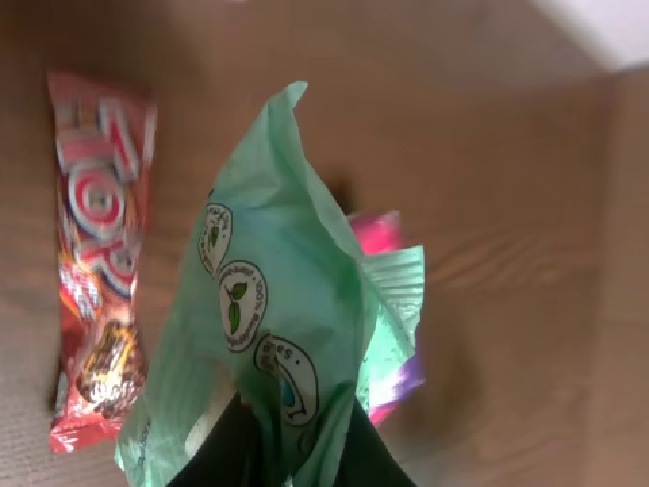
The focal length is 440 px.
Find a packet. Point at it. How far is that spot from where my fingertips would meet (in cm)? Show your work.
Where the fingertips would meet: at (284, 399), depth ≈ 9.5 cm
Packet: at (104, 119), depth ≈ 23.7 cm
Forward = object depth − fingertip depth = 23.7 − 9.5 = 14.2 cm
Right of the fingertips ≈ -9.9 cm
Down from the fingertips ≈ -10.1 cm
Straight-line distance = √(forward² + right² + down²) = √(14.2² + (-9.9)² + (-10.1)²) = 20.0 cm
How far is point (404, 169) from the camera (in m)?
0.415
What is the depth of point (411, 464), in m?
0.451
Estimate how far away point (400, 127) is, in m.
0.408
